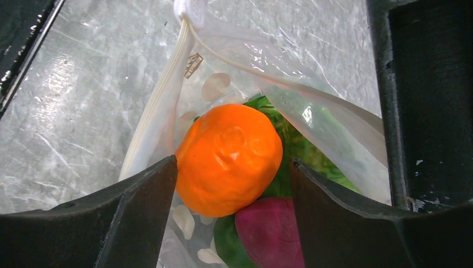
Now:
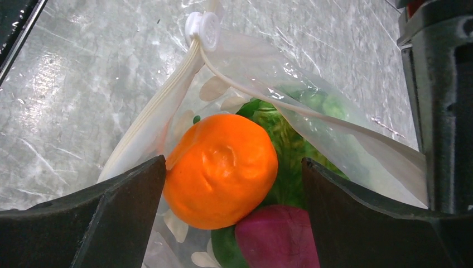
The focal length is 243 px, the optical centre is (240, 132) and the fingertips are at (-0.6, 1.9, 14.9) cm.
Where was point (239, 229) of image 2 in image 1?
[240, 216]
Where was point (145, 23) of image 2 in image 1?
[153, 25]
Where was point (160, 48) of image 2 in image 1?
[168, 49]
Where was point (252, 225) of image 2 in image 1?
[252, 213]
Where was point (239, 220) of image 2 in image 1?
[240, 207]
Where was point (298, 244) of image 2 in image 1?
[294, 232]
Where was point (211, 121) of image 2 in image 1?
[218, 110]
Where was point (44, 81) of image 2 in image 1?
[59, 81]
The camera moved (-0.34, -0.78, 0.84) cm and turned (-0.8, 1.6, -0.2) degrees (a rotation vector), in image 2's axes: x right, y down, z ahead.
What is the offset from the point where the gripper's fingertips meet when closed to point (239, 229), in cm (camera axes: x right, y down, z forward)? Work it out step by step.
Match in image 1: (240, 216)
Lens distortion: small
With the camera's turn undone = (240, 216) rotated by (0.8, -1.6, 0.2) degrees = (233, 212)
Disparity in y = 212 − 229 = -17 px
Pixels from centre = 212 − 132 = 80 px
Depth = (focal length × move down − pixels from centre × move ahead) / disparity = (243 × (-0.78) − 80 × 0.84) / (-17) = (-189.54 − 67.2) / (-17) = -256.74 / (-17) = 15.1 cm
Right of the camera = (x − centre x) × depth / focal length = (239 − 240) × 15.1 / 243 = -0.1 cm
Down from the camera = (y − centre y) × depth / focal length = (229 − 132) × 15.1 / 243 = 6.0 cm
From the fingertips = (right, down, depth) − fingertips = (-0.1, 6.0, 15.1) − (-0.6, 1.9, 14.9) = (0.5, 4.1, 0.2) cm
Is that point where the fingertips would close? no
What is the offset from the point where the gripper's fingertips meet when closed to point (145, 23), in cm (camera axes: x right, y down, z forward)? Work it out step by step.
Match in image 1: (153, 25)
Lens distortion: small
With the camera's turn undone = (153, 25) rotated by (0.8, -1.6, 0.2) degrees = (145, 19)
Disparity in y = 19 − 23 = -4 px, too small to triangulate
Estimated depth ≈ 27.4 cm
Right of the camera ≈ -10.8 cm
Down from the camera ≈ -12.5 cm
From the fingertips = (right, down, depth) − fingertips = (-10.8, -12.5, 27.4) − (-0.6, 1.9, 14.9) = (-10.2, -14.4, 12.5) cm
Is that point where the fingertips would close? no
